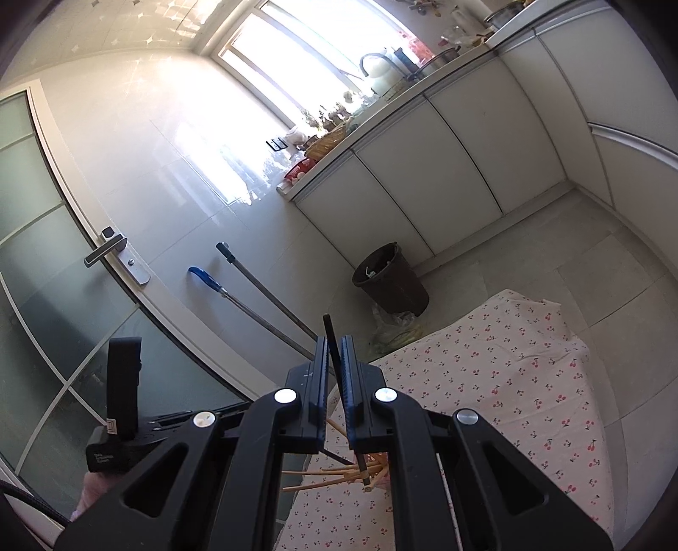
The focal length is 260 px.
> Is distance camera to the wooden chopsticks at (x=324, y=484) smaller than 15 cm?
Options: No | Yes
No
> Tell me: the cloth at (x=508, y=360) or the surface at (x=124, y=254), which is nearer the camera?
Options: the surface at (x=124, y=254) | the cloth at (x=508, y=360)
the cloth at (x=508, y=360)
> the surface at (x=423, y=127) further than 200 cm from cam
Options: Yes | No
No
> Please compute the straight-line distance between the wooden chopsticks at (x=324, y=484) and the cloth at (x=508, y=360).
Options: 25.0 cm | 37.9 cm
37.9 cm
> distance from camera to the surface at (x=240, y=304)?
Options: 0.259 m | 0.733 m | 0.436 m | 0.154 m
0.733 m
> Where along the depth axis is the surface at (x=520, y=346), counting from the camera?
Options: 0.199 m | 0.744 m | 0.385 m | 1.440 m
0.385 m
